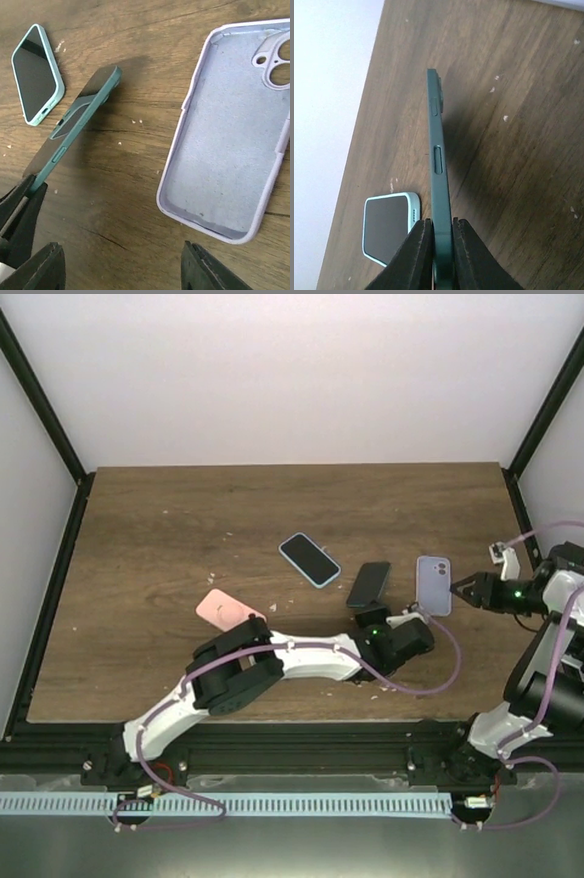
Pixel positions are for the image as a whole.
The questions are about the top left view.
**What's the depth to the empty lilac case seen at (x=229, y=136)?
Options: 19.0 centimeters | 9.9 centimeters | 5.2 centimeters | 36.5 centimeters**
19.0 centimeters

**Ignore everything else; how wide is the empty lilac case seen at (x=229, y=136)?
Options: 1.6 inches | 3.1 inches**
3.1 inches

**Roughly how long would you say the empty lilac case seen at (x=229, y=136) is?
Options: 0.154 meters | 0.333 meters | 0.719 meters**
0.154 meters

